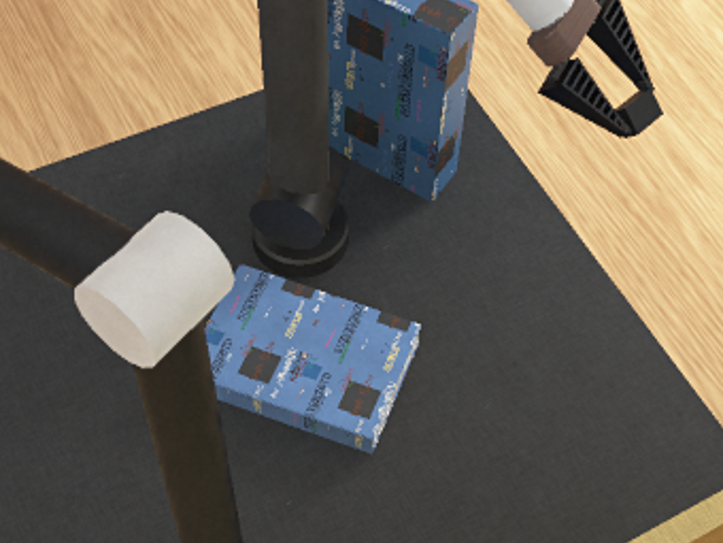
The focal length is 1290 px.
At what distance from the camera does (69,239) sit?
0.664 m

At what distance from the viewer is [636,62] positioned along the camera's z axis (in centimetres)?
120.5

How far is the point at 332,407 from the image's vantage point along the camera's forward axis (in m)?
1.390

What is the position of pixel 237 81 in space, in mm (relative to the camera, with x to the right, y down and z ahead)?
(-258, -395, 2679)

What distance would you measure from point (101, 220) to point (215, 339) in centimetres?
77.0

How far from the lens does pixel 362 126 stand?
5.121 feet

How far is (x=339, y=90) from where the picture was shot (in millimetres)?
1536

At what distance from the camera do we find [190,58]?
2712 mm

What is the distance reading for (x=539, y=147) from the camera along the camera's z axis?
2601 mm

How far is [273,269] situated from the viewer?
1.520 meters

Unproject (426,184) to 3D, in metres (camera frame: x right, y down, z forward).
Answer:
(0.079, -0.107, 1.570)

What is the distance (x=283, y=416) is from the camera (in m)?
1.405

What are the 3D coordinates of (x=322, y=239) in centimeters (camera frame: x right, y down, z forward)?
(-4.6, -3.8, 151.3)
